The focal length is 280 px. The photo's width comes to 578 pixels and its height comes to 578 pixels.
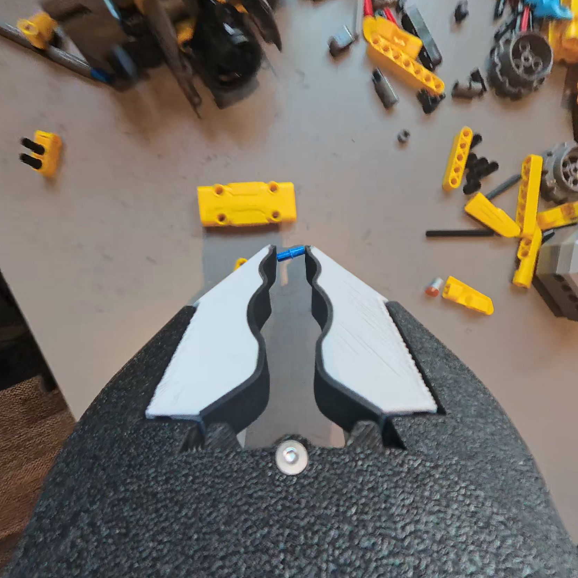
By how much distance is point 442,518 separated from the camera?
46 mm

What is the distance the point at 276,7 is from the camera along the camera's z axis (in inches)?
6.62

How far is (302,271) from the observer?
179mm

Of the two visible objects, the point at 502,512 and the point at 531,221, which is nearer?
the point at 502,512

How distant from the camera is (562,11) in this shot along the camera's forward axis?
0.17 metres

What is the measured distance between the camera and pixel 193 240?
172mm

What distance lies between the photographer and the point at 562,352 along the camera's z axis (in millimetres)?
199

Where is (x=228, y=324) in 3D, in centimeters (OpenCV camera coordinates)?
(-1.9, 1.1, 8.8)

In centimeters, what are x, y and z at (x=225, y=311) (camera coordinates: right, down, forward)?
(-2.1, 0.7, 9.3)

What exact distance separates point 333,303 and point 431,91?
6.75 inches

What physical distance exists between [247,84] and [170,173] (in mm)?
73

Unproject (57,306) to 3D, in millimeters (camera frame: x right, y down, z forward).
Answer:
(-135, 10, 167)

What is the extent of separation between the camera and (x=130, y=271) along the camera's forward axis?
170mm

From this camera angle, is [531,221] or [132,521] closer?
[132,521]

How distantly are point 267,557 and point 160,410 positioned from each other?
0.119 ft

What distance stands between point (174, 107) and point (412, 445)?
202 mm

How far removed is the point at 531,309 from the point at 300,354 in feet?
0.54

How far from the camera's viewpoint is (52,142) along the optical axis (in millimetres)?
155

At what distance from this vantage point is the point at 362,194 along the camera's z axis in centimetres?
18.0

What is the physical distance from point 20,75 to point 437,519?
0.861ft
